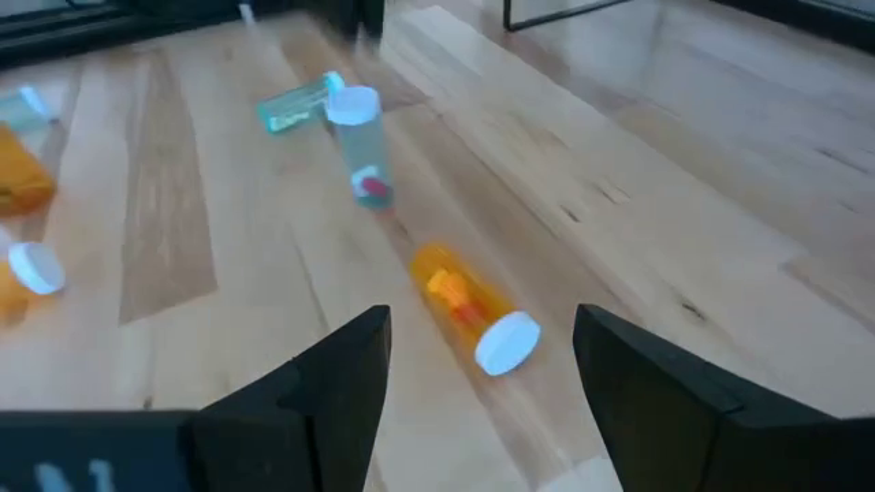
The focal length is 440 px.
In this shot, the vertical image direction of the cap @ 509,340 with respect to the orange bottle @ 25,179 is down.
The gripper backs away from the cap @ 509,340 by moving to the left.
toward the orange bottle, the camera-relative depth direction for the cap @ 509,340: farther
With the cap @ 509,340 as the reference, the orange bottle lies to the left in the picture.
